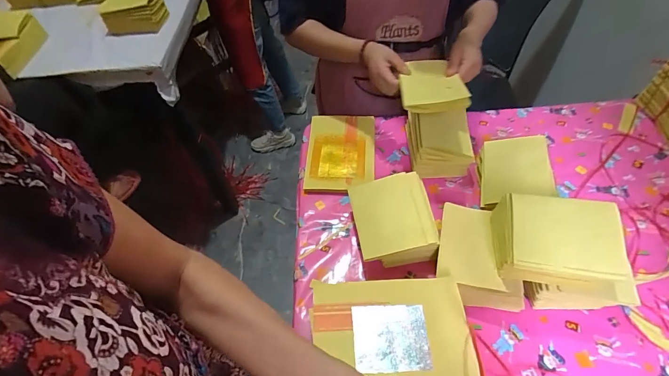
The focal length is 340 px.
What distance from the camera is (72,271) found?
0.633ft

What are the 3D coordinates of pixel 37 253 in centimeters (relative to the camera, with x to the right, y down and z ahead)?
(-15.7, 3.5, 18.2)

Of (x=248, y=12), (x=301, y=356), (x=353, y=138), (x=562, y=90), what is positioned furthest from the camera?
(x=562, y=90)

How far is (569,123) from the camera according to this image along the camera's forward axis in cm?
83.7

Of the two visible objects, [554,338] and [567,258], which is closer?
[567,258]

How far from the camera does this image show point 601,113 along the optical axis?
85.0cm

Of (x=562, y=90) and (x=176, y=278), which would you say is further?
(x=562, y=90)

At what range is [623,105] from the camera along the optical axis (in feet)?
2.827

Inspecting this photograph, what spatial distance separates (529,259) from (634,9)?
137.6 centimetres

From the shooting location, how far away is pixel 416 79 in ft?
2.307

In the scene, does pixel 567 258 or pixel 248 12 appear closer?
pixel 567 258

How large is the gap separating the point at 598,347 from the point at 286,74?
1678 millimetres

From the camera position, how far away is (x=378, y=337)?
1.662ft

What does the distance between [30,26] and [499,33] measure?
5.402 ft

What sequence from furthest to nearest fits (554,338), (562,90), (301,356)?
1. (562,90)
2. (554,338)
3. (301,356)

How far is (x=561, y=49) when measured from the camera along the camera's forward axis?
1.477 m

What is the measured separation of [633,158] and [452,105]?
0.502 metres

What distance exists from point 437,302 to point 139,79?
1004 millimetres

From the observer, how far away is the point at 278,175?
1.729 m

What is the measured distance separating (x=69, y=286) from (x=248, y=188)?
5.103 ft

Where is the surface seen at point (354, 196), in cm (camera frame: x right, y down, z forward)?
(4.2, 1.8, 72.3)

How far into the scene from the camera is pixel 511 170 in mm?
670

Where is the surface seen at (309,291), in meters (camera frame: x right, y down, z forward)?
(-0.047, 0.196, 0.653)
